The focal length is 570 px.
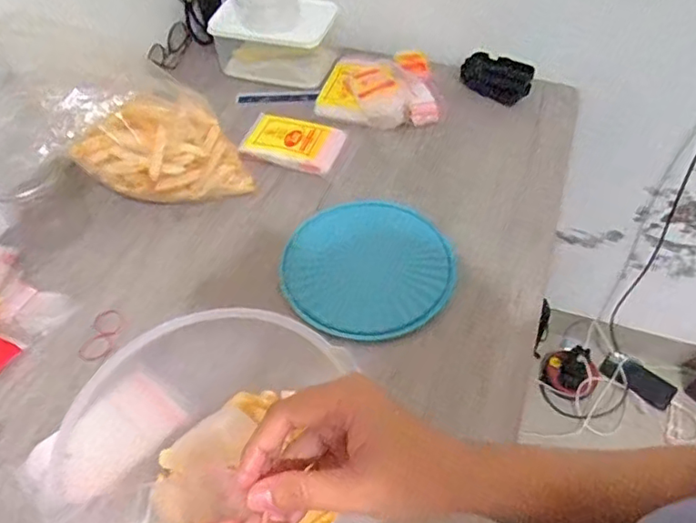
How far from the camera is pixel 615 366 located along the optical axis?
1.40 meters

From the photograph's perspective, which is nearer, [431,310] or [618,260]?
[431,310]

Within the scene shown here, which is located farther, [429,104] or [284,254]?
[429,104]

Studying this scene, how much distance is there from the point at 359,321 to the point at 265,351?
0.11m

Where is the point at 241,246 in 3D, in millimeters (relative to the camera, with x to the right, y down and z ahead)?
(-138, -19, 741)

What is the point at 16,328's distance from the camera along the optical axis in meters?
0.67

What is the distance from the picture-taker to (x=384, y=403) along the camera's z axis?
0.946 feet

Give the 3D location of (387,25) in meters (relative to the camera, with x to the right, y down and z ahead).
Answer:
(0.069, -0.412, 1.006)

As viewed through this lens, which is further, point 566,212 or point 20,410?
point 566,212

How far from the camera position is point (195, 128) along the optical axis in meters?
0.77

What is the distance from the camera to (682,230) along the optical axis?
1.11m

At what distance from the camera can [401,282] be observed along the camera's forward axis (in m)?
0.67

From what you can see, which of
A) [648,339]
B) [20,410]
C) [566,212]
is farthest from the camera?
[648,339]

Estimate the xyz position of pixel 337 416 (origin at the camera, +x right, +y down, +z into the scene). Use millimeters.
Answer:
(-5, 74, 274)

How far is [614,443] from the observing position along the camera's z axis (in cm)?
129.2

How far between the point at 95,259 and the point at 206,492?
0.42 m

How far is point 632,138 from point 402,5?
44.4 cm

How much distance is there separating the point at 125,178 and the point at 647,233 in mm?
980

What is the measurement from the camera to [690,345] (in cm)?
135.3

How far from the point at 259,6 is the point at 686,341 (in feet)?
3.90

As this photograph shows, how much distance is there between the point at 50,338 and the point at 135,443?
0.18 meters

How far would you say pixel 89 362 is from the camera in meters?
0.65

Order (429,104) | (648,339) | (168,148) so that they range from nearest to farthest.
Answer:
1. (168,148)
2. (429,104)
3. (648,339)
